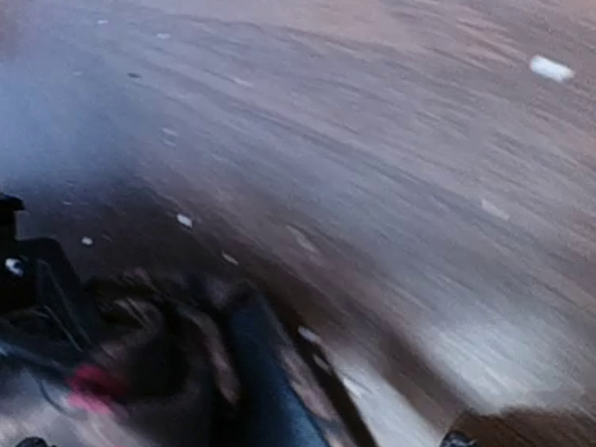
Which one is more in the foreground, the surface at (571, 320) or the surface at (392, 340)? surface at (571, 320)
Which has the larger depth value, the surface at (225, 213) or the surface at (344, 178)? surface at (225, 213)
What's the 3D distance the surface at (392, 340) to the surface at (571, 320), in cm? 3.8
Is the surface at (214, 16) less than 8 cm away from where the picture was taken? no
Find the distance between the surface at (330, 294) and the camera. Report lengths in cm. 11.8
how far apart the surface at (344, 178) and the surface at (214, 16)
Report lengths in cm. 6.2
